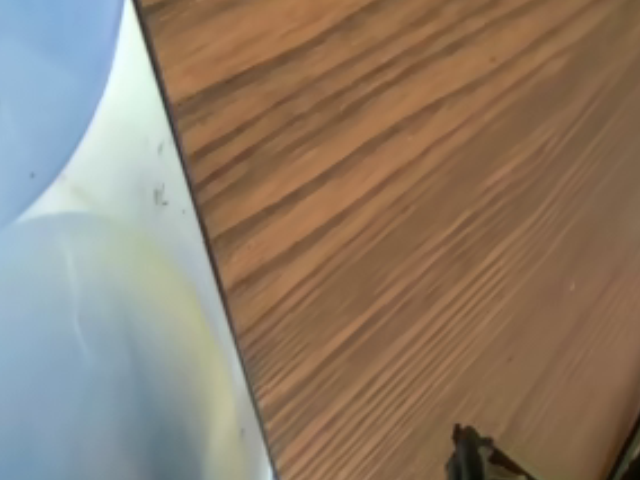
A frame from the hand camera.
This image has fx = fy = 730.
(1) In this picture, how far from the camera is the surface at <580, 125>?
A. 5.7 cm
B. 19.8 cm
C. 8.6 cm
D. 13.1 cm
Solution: B
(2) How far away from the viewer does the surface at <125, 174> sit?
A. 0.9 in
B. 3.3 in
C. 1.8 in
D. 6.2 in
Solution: B
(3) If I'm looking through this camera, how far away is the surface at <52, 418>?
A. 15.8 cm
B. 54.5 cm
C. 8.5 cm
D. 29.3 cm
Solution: C
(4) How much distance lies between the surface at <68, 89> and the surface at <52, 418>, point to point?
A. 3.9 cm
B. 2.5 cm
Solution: A
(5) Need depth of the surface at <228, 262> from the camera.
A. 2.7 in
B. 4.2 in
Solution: B
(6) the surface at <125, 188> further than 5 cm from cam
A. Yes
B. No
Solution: A
